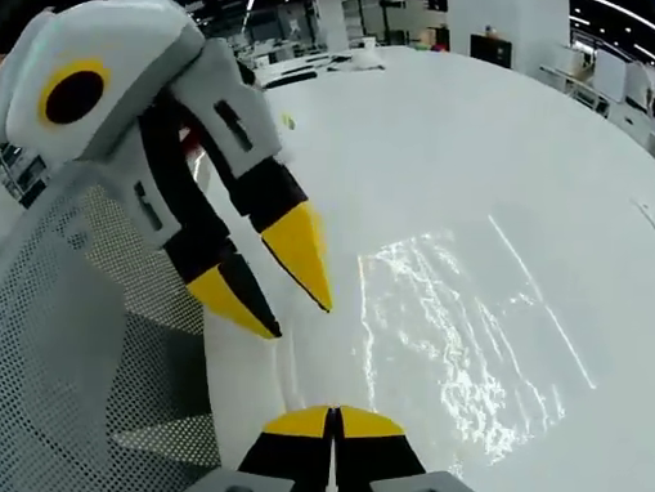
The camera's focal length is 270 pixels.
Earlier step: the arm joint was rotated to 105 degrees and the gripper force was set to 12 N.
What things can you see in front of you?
Two grippers with yellow-tipped fingers, a white surface with shiny reflections, grey mesh material, and furniture and equipment in the background.
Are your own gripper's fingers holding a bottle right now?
No, your gripper's fingers are closed together with no bottle between them.
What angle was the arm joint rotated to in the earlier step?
105 degrees
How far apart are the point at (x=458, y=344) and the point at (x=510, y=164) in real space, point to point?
25.9 cm
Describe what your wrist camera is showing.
A second robot gripper with yellow-tipped black fingers reaches over a white surface with bright, streaky reflections, beside a grey mesh material, with a cluttered indoor workspace behind.
